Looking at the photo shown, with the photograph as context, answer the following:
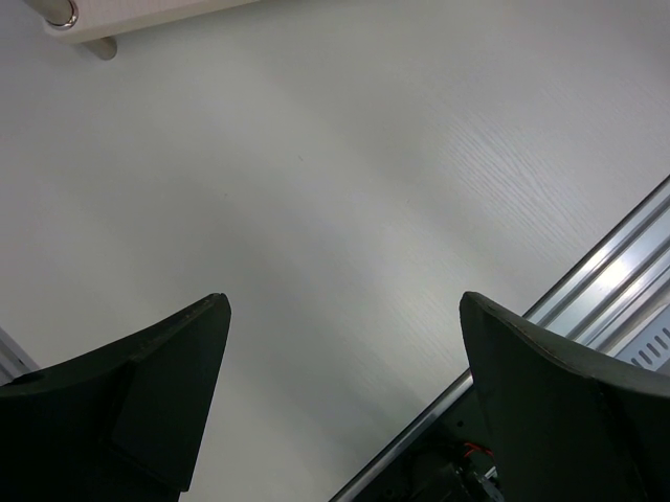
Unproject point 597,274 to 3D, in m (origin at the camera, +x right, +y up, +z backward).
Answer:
(0.262, -0.023, -0.412)

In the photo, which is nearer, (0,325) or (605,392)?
(605,392)

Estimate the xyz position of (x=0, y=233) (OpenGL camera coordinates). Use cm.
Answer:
(-35.6, 1.9, -42.4)

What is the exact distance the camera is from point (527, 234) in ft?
1.356

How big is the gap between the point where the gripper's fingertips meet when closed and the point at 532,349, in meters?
0.072

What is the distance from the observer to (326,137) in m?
0.416

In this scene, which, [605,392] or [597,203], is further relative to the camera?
[597,203]

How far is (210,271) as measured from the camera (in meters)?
0.420

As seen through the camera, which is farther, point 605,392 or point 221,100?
point 221,100

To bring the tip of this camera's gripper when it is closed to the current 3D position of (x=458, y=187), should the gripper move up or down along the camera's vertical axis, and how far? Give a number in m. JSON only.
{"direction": "up", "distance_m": 0.084}

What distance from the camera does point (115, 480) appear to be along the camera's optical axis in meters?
0.080

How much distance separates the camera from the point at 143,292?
42.1 cm

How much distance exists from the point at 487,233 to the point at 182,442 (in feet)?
1.203

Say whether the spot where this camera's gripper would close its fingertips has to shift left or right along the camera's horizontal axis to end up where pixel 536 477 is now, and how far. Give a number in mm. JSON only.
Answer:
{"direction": "right", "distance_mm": 42}

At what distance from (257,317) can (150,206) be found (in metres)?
0.159

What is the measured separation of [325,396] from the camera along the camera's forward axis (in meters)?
0.419

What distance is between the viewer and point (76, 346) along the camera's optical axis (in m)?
0.424

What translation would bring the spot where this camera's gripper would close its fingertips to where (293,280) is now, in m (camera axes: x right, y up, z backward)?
(-0.049, -0.011, -0.269)

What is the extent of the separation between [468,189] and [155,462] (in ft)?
1.248

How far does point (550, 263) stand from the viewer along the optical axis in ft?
1.355

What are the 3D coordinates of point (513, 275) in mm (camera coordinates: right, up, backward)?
(176, -24, -414)

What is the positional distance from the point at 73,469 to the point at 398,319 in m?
0.364

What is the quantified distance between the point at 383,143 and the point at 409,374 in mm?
237

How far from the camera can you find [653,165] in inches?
16.16

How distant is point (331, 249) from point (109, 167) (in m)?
0.246
